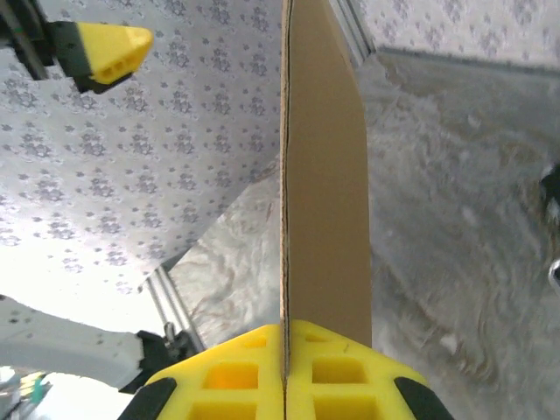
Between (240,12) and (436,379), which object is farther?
(240,12)

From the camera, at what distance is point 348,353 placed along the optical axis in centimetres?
7.2

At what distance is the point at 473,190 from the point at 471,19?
1.007 ft

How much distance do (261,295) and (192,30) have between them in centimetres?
50.5

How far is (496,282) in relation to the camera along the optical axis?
1.392ft

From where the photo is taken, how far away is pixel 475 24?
0.577 metres

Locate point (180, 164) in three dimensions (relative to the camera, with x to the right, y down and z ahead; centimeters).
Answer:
(-21.7, -10.0, 73.7)

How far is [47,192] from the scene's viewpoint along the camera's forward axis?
2.026 feet

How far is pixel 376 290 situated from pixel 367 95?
0.437 m

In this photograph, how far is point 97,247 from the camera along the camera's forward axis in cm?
71.8

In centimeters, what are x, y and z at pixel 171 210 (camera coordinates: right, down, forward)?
(-24.8, 0.0, 77.6)

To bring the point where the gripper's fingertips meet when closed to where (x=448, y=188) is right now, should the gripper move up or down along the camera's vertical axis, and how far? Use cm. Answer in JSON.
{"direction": "up", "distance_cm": 6.9}

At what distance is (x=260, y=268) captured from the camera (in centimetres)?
64.6

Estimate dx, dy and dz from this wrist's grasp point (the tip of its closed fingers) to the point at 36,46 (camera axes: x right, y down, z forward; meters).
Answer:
(-0.180, -0.155, 0.154)

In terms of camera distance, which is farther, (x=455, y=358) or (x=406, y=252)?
(x=406, y=252)

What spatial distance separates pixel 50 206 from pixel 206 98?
361mm

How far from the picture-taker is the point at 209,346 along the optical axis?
614 mm

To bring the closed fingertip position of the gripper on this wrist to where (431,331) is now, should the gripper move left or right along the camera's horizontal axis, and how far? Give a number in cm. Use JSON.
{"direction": "right", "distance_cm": 19.2}

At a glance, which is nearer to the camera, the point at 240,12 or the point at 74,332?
the point at 74,332

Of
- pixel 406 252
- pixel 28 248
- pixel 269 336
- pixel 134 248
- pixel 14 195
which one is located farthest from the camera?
pixel 134 248

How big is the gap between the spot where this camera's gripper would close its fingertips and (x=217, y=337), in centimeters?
56.9

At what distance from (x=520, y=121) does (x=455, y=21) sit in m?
0.224

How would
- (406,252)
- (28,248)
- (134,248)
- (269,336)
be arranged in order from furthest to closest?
(134,248), (28,248), (406,252), (269,336)

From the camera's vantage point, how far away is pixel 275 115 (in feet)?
2.645

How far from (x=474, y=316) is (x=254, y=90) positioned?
0.597 meters

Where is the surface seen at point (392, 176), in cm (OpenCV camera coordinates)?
(19.3, -5.9, 59.3)

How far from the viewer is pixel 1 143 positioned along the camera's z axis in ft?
1.775
